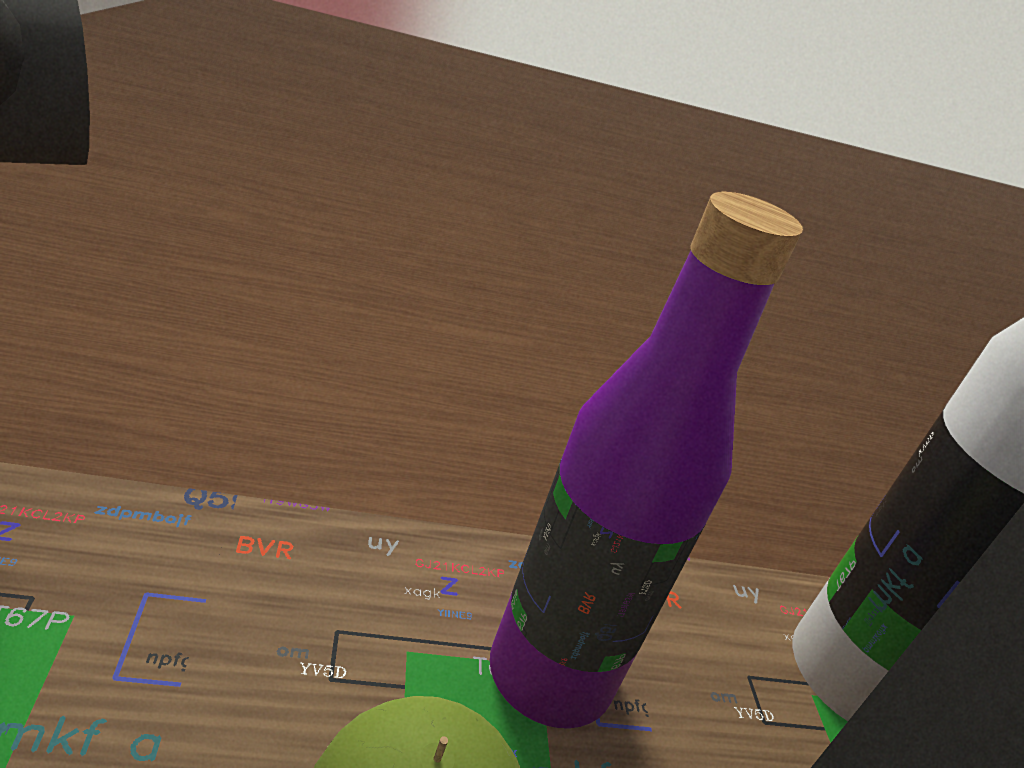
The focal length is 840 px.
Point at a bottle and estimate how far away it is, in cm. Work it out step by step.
Pixel: (639, 477)
Opposite edges: (572, 432), (723, 489)
Span in the image = sqrt((723 - 572)**2 + (489 - 432)**2) = 161 px
Actual span ~ 5.7 cm
Depth = focal length * actual span / span in the image = 840 * 5.7 / 161 = 29.7 cm
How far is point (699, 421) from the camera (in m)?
0.281
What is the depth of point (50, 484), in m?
0.401
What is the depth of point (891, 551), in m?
0.373
